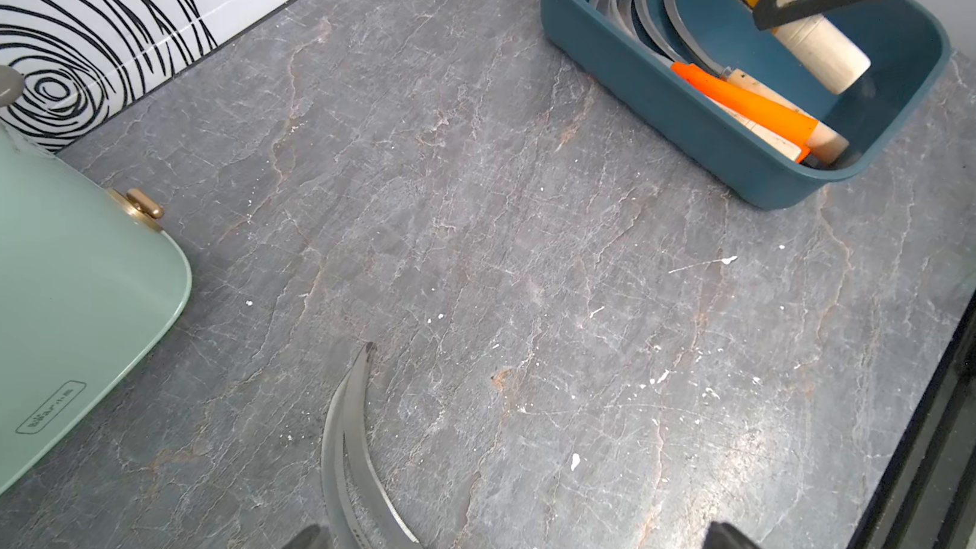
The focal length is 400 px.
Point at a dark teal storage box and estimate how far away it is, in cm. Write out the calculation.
Location: (901, 38)
Opposite edges: (547, 35), (906, 118)
Size in the image = √((906 - 547)² + (118 - 35)²) = 368 px
True size ≈ 32.9 cm
Distance from the camera = focal length × true size / size in the image = 400 × 32.9 / 368 = 35.8 cm
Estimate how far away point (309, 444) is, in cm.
30.3
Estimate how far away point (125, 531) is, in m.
0.28
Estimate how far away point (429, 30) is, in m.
0.44
